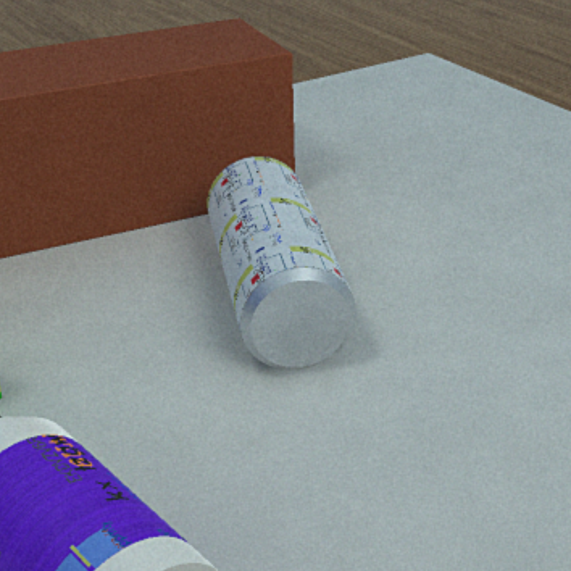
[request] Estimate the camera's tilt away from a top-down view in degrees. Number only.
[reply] 60
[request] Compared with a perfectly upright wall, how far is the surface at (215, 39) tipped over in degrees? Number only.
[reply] 90
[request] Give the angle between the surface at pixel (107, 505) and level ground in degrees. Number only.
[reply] 15
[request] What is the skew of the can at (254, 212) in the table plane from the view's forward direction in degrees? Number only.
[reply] 9
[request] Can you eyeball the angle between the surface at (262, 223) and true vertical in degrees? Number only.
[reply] 72
